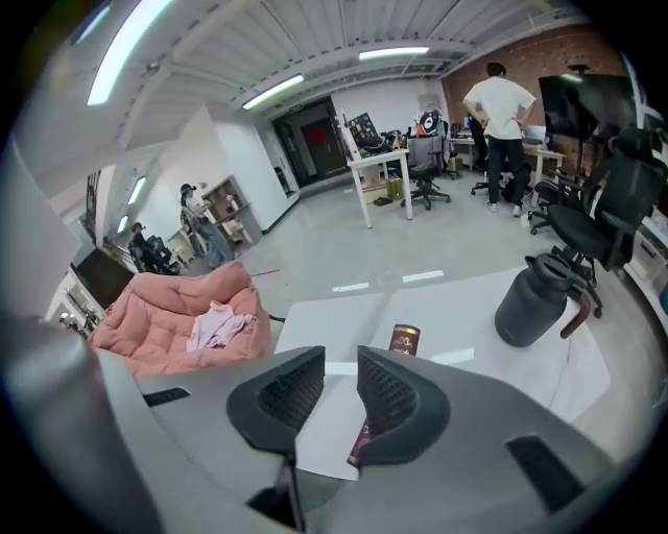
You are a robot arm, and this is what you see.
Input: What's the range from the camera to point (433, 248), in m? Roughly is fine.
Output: around 1.28 m
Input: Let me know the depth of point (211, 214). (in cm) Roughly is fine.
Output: around 285 cm
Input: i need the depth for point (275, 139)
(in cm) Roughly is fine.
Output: around 395 cm
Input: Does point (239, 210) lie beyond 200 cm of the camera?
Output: yep
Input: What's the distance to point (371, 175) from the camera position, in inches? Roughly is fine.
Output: around 94 in
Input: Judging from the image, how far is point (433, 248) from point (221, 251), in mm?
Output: around 3335 mm
